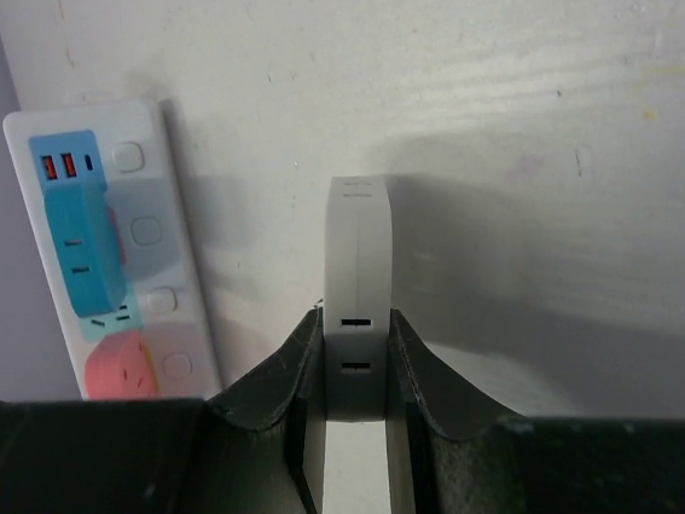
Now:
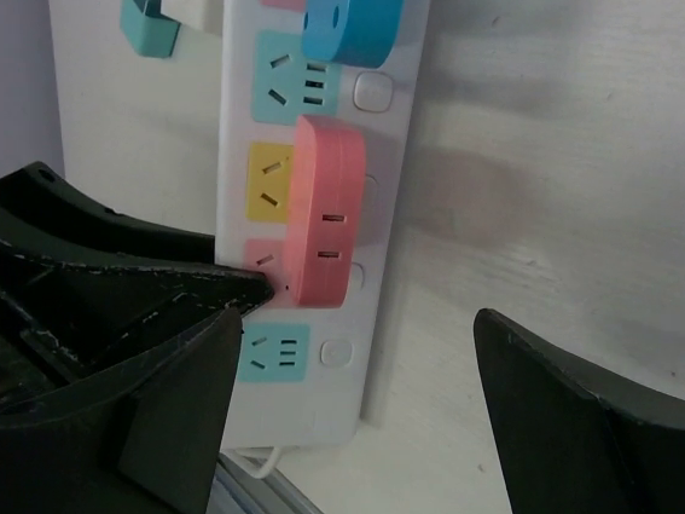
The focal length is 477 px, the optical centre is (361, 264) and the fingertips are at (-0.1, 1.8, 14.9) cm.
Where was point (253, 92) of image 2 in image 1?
[81, 330]
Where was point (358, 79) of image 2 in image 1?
[147, 296]
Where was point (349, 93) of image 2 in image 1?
[145, 306]
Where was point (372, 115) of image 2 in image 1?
[168, 314]
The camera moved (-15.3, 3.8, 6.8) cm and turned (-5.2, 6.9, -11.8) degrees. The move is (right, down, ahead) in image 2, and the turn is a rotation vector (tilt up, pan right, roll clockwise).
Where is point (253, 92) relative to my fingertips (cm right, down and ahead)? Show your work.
Match in image 1: (81, 330)
Lens distortion: small
Without the rotation = (81, 330) rotated by (5.2, -6.9, 11.8) degrees = (-5, 221)
Shift in x = -5 - 253 = -258 px
Pixels from centre = -5 - 361 = -366 px
Depth = (focal length · move right - pixels from centre · move ahead) / shift = (477 · (-15.3) - (-366) · 6.8) / (-258) = (-7298.1 - (-2488.8)) / (-258) = -4809.3 / (-258) = 18.6 cm
Right of the camera = (x - centre x) · depth / focal length = (253 - 361) · 18.6 / 477 = -4.2 cm
Down from the camera = (y - centre y) · depth / focal length = (92 - 264) · 18.6 / 477 = -6.7 cm
Offset = (right, down, depth) - fingertips = (-4.2, -6.7, 18.6) - (-0.1, 1.8, 14.9) = (-4.1, -8.5, 3.7) cm
Is that point where the fingertips would close? no
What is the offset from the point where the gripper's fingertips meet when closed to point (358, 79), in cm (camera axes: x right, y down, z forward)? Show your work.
Match in image 1: (147, 296)
Lens distortion: small
Without the rotation = (147, 296) rotated by (5.2, -6.9, 11.8) degrees = (76, 200)
Shift in x = 76 - 358 = -282 px
Pixels from centre = 76 - 361 = -285 px
Depth = (focal length · move right - pixels from centre · move ahead) / shift = (477 · (-15.3) - (-285) · 6.8) / (-282) = (-7298.1 - (-1938)) / (-282) = -5360.1 / (-282) = 19.0 cm
Right of the camera = (x - centre x) · depth / focal length = (358 - 361) · 19.0 / 477 = -0.1 cm
Down from the camera = (y - centre y) · depth / focal length = (79 - 264) · 19.0 / 477 = -7.4 cm
Offset = (right, down, depth) - fingertips = (-0.1, -7.4, 19.0) - (-0.1, 1.8, 14.9) = (0.0, -9.2, 4.1) cm
Is that point where the fingertips would close? no
